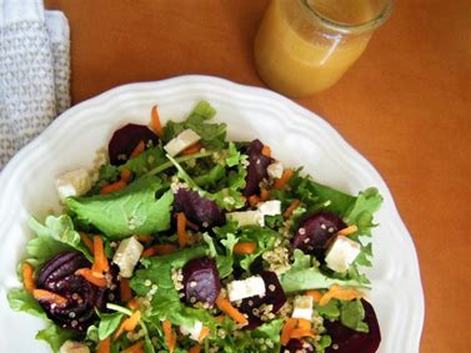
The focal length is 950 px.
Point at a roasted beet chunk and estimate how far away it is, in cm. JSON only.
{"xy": [70, 292], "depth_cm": 45.8}
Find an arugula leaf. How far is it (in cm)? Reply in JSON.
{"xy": [126, 210], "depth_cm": 45.3}
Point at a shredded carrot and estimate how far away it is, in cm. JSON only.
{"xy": [340, 294], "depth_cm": 47.5}
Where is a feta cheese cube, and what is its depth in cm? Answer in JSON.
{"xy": [245, 288], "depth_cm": 45.8}
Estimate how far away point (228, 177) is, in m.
0.48
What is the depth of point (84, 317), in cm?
45.9
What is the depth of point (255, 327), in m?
0.46
